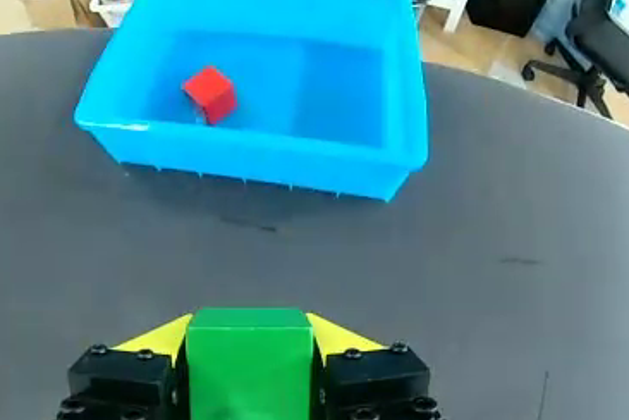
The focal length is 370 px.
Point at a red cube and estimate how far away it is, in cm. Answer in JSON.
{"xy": [208, 95], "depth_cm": 26.0}
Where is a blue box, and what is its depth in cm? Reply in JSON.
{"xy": [375, 155], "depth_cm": 19.2}
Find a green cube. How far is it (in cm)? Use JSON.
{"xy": [248, 374], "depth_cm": 8.6}
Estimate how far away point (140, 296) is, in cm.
23.5
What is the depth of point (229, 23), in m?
0.313
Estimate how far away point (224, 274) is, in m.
0.238
